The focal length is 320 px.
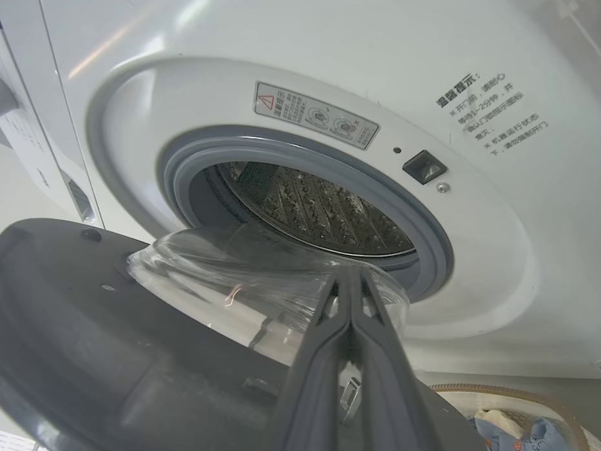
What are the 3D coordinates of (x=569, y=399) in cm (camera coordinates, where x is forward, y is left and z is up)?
(39.9, -38.0, -24.8)

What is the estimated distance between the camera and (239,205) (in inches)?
17.52

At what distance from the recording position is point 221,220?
0.417 metres

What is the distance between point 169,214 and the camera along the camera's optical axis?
0.378 m

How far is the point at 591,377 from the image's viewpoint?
355mm

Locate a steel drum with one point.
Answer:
(321, 209)

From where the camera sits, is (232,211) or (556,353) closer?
(556,353)

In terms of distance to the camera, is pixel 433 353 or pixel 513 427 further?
pixel 433 353

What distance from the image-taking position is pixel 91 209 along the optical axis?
0.431m

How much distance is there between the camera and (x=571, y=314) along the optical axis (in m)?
0.225

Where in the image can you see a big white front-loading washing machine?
(572, 186)

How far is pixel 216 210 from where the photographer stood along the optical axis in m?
0.405

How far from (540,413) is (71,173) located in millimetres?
632

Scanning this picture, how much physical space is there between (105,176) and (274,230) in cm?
21.2

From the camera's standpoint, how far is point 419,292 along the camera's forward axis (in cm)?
33.0

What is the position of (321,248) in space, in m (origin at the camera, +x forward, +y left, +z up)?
(0.477, -0.030, -0.034)

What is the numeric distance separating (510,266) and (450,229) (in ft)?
0.199

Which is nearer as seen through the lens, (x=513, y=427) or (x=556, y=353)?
(x=556, y=353)

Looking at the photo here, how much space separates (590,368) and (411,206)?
0.342 m
